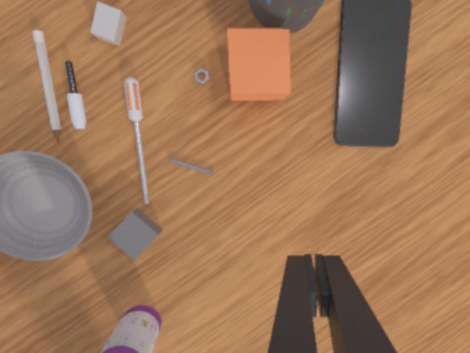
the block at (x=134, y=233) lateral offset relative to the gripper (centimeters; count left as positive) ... +16
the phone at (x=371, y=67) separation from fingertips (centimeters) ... 33
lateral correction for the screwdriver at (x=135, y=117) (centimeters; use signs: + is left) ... +15
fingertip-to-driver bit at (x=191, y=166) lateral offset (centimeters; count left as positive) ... +11
